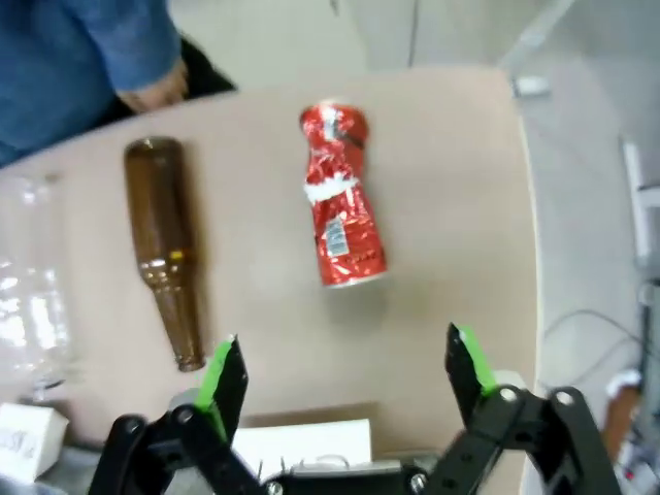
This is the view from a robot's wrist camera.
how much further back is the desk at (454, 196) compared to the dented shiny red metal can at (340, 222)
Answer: 3.9 cm
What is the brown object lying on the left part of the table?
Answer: It is a brown bottle.
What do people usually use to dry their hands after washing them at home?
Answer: A towel
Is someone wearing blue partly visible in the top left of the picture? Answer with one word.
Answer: Yes
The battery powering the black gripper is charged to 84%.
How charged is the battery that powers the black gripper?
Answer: 84%
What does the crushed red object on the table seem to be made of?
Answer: Thin metal
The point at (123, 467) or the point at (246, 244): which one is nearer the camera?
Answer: The point at (123, 467)
